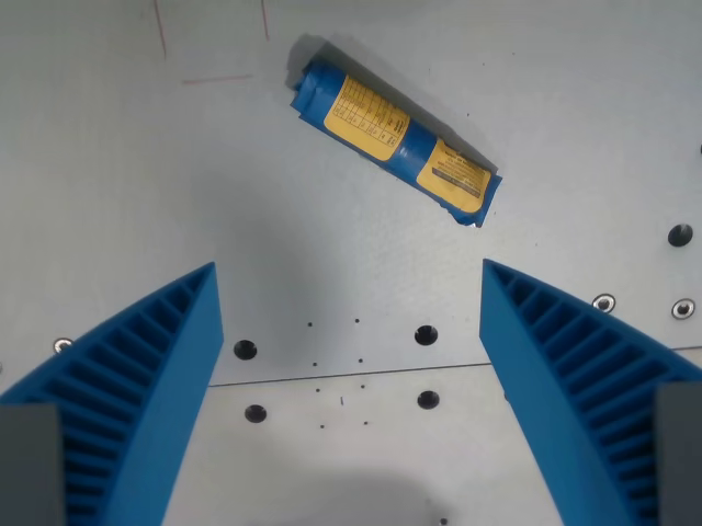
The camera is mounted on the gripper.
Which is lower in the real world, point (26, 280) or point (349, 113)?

point (26, 280)

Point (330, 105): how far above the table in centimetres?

2.8

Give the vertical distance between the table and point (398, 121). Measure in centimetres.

2.5

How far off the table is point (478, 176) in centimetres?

2.2

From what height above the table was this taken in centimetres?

44.0

